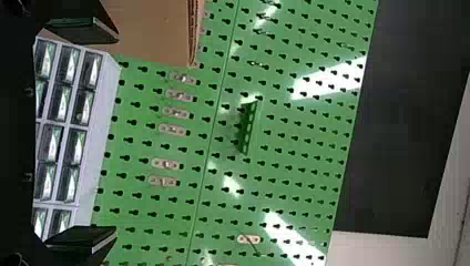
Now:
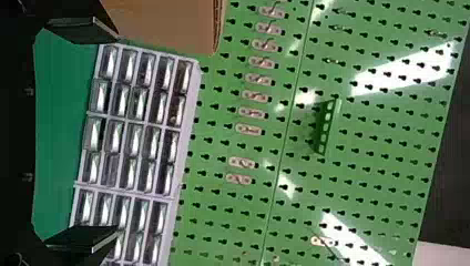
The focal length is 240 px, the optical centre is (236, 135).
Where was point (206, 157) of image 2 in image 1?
[126, 159]
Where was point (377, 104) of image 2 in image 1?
[297, 107]
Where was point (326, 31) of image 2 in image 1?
[250, 35]
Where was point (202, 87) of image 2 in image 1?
[120, 83]
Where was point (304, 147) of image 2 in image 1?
[229, 148]
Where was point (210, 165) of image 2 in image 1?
[130, 167]
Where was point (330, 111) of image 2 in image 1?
[253, 112]
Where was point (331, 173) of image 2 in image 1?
[256, 172]
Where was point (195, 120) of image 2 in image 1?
[113, 118]
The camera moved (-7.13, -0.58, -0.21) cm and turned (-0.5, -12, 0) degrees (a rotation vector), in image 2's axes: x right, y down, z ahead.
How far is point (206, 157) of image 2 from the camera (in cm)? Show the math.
Same point in image 1: (126, 159)
Lens distortion: small
With the camera's turn undone = (126, 159) rotated by (0.5, 12, 0) degrees = (182, 155)
Shift in x = 182 - 206 = -24 px
Pixels from centre = 182 - 236 = -54 px
Depth = (focal length · move right - pixels from centre · move ahead) / shift = (240 · (-7.13) - (-54) · (-0.21)) / (-24) = (-1711.2 - 11.34) / (-24) = -1722.54 / (-24) = 71.8 cm
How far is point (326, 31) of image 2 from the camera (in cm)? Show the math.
Same point in image 1: (250, 35)
Lens distortion: small
With the camera's turn undone = (250, 35) rotated by (0.5, 12, 0) degrees = (302, 29)
Shift in x = 302 - 326 = -24 px
Pixels from centre = 302 - 236 = 66 px
Depth = (focal length · move right - pixels from centre · move ahead) / shift = (240 · (-7.13) - 66 · (-0.21)) / (-24) = (-1711.2 - (-13.86)) / (-24) = -1697.34 / (-24) = 70.7 cm
